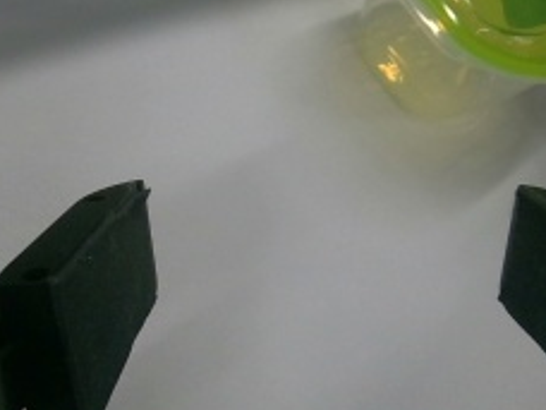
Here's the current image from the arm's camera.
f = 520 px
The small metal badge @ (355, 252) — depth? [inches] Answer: not visible
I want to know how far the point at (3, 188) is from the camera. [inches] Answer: 6.4 inches
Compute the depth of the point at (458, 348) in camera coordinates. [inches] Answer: 7.7 inches
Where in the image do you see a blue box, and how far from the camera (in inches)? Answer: not visible
